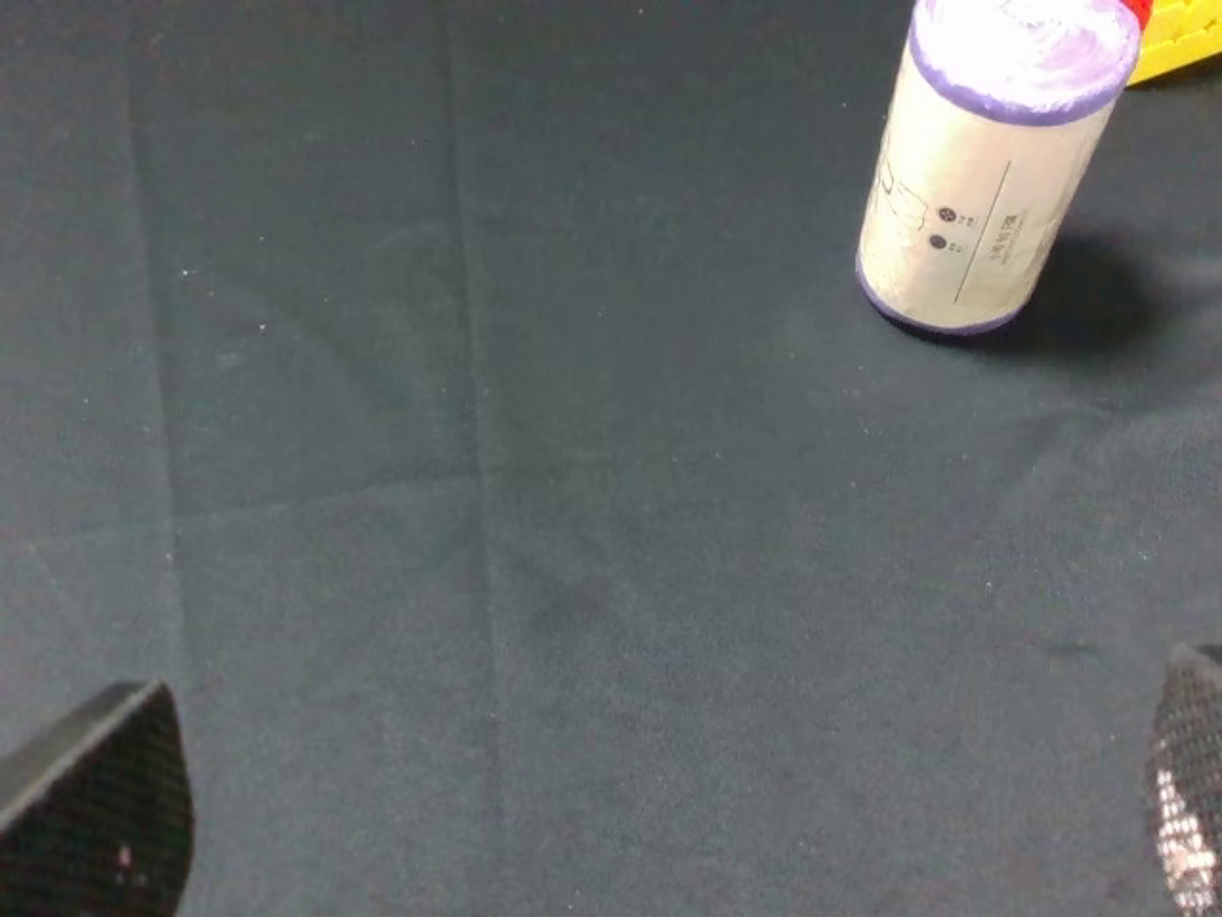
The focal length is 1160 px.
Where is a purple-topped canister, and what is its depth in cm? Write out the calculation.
Location: (1012, 85)
Edge pixels: (884, 131), (1079, 178)
Apparent span = √((1079 - 884)² + (178 - 131)²) = 201 px
True span ≈ 6.1 cm
Depth = focal length · true span / apparent span = 1160 · 6.1 / 201 = 35.2 cm
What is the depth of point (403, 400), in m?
0.418
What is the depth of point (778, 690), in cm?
36.0
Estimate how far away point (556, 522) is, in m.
0.391
